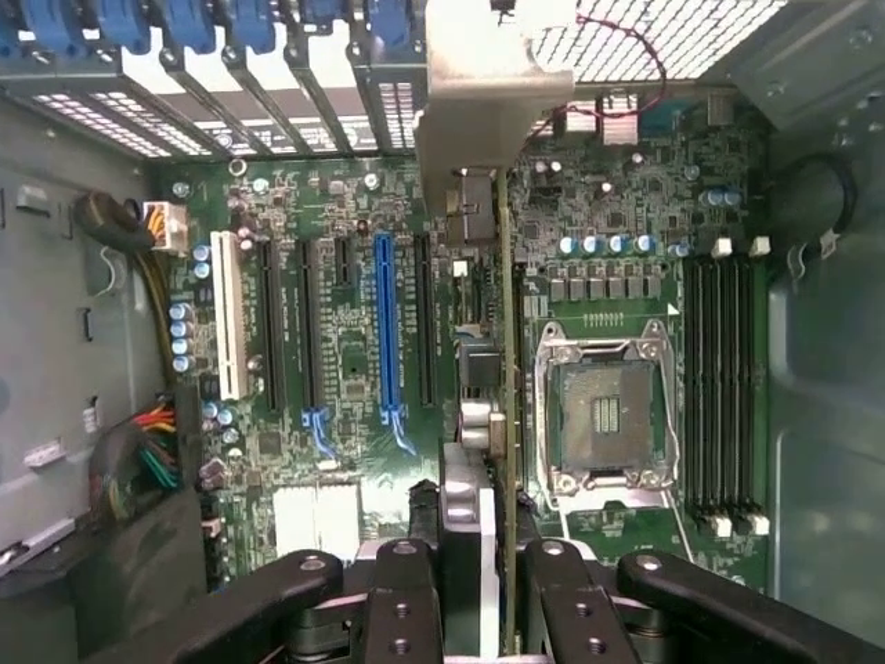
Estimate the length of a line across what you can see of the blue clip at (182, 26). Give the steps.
True span ≈ 1.4 cm
Edge pixels: (163, 26), (213, 26)
Apparent span = 213 − 163 = 50 px
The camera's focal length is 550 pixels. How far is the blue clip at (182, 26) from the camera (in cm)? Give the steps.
Depth = focal length × true span / apparent span = 550 × 1.4 / 50 = 15.4 cm
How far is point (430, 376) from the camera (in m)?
0.288
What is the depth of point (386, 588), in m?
0.090
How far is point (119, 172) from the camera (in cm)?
25.9
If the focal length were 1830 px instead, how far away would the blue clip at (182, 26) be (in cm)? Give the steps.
Depth = focal length × true span / apparent span = 1830 × 1.4 / 50 = 51.2 cm
